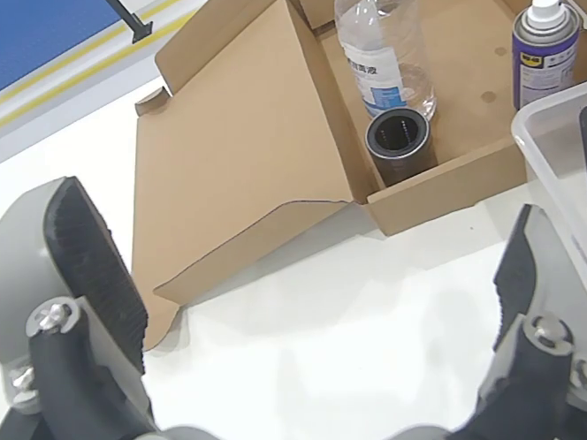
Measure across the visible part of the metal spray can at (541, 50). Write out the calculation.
Real size ≈ 4.3 cm
Edges: (512, 50), (576, 50)
Apparent size = 576 − 512 = 64 px
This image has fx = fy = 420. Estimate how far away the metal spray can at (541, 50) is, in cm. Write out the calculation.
Distance from the camera = focal length × real size ÷ apparent size = 420 × 4.3 ÷ 64 = 28.2 cm
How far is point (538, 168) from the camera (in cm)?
25.0
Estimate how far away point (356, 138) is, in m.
0.43
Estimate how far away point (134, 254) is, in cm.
46.7
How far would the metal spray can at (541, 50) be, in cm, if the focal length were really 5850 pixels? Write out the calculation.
Distance from the camera = focal length × real size ÷ apparent size = 5850 × 4.3 ÷ 64 = 393.0 cm
